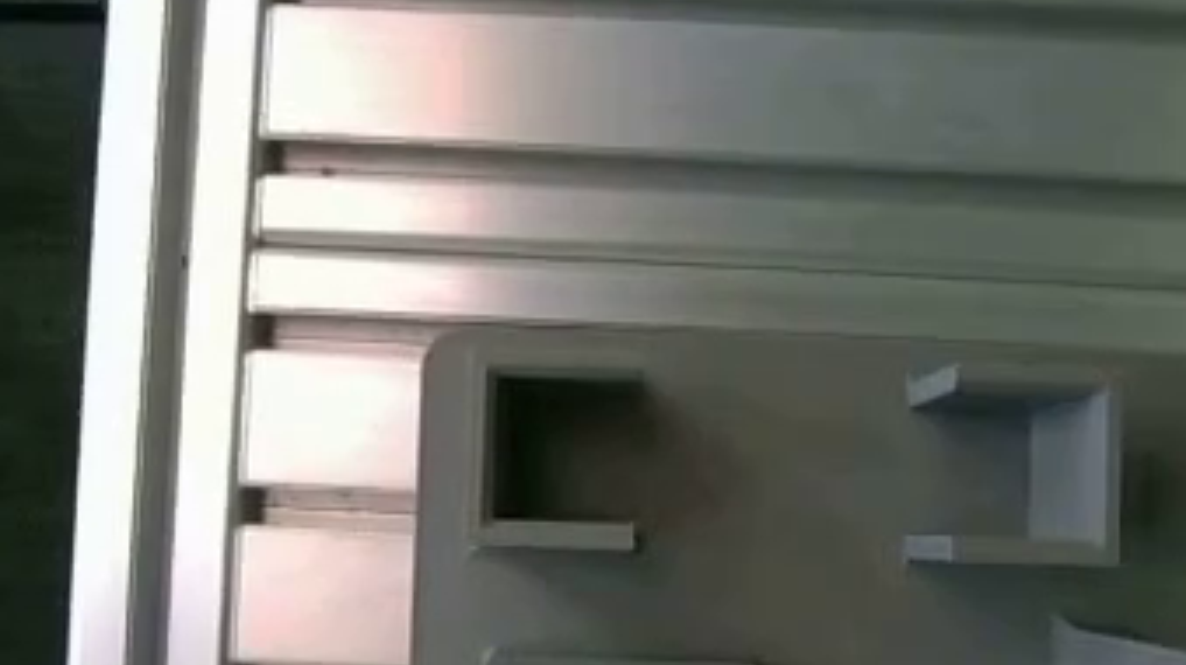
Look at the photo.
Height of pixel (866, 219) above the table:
0.0 cm
